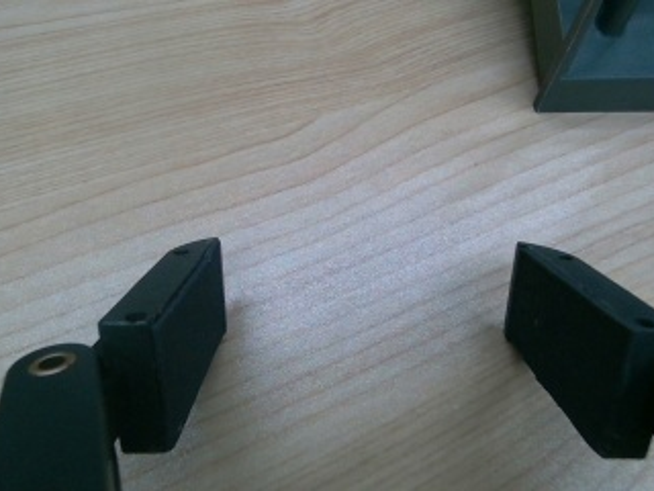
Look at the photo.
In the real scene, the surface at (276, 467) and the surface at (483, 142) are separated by 0.111 meters, point to point.
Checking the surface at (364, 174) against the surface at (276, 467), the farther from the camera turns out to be the surface at (364, 174).
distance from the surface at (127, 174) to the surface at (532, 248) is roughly 0.112 meters
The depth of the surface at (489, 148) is 0.140 meters.
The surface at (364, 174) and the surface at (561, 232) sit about 0.059 meters from each other.
